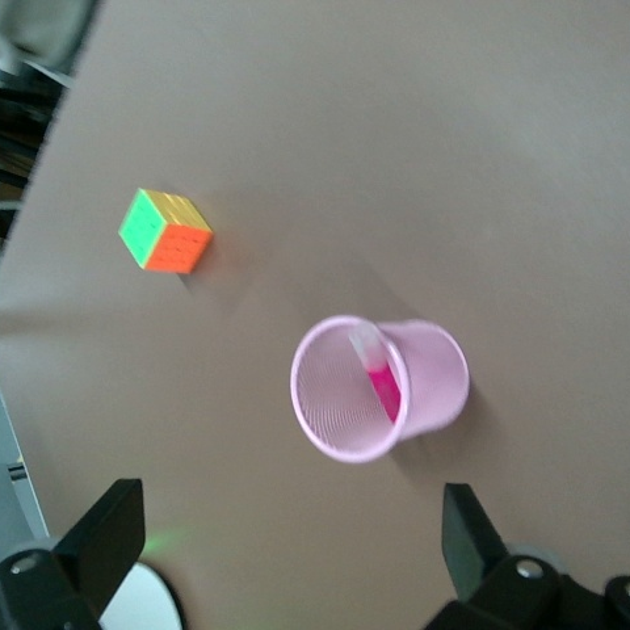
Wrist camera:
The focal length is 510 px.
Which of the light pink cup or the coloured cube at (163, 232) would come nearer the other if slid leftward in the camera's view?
the light pink cup
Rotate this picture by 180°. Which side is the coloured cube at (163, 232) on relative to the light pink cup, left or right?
right
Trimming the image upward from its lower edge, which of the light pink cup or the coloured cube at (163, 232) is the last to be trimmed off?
the coloured cube
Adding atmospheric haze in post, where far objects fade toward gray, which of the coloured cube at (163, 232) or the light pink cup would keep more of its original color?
the light pink cup
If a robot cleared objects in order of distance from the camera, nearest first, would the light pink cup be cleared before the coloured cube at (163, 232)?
yes
